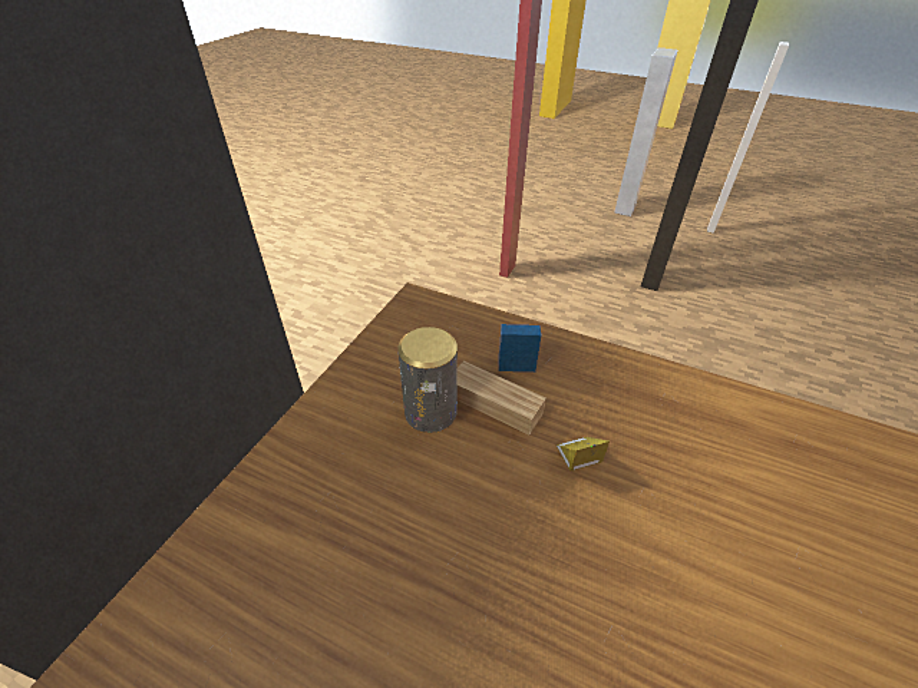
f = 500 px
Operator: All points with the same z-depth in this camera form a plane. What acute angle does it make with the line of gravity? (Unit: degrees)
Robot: 43 degrees.
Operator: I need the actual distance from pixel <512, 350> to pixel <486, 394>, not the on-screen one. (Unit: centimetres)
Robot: 7.8 cm.
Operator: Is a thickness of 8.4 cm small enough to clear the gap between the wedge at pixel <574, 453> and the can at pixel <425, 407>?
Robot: Yep.
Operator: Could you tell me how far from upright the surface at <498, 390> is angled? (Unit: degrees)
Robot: 90 degrees.
